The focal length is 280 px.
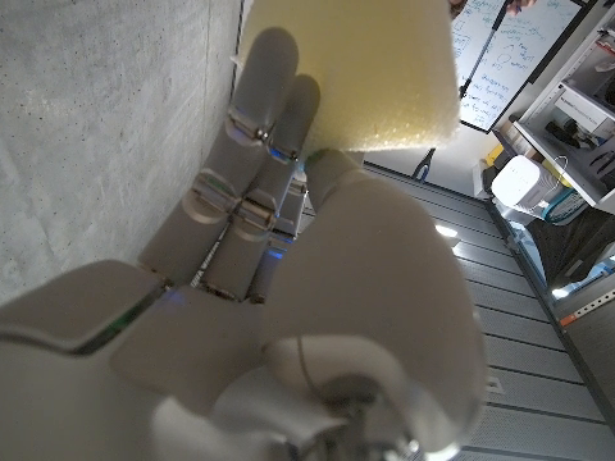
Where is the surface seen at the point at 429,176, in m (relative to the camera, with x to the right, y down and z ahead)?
(1.188, -0.485, 2.730)

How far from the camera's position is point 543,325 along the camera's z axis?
6.558 feet

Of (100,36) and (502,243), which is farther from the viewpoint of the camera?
(502,243)

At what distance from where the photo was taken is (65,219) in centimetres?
67.3

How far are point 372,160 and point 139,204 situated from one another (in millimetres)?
2090

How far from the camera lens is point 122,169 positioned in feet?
2.88

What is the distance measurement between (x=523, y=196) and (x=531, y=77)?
2.490ft

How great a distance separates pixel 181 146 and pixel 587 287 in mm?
2656

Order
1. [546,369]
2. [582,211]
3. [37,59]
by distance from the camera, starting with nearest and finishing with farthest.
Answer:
[37,59] → [546,369] → [582,211]

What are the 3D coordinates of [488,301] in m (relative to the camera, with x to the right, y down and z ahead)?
(1.304, 0.474, 1.994)

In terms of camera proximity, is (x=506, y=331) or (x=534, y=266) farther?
(x=534, y=266)

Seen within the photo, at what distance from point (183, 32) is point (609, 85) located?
2.53m

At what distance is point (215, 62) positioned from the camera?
167.5cm

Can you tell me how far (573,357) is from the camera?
1827 millimetres

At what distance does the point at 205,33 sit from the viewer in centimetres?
136.6

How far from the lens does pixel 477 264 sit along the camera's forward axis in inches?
87.91

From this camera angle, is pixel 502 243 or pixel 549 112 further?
pixel 502 243

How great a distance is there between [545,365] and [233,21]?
9.426ft

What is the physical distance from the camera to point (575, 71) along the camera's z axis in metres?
1.98

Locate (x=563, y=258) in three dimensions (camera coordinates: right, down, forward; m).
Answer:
(1.859, 0.187, 2.011)

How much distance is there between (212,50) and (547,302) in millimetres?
2764

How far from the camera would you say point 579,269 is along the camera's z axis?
1.93 meters

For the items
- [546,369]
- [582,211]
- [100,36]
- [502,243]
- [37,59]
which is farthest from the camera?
[502,243]
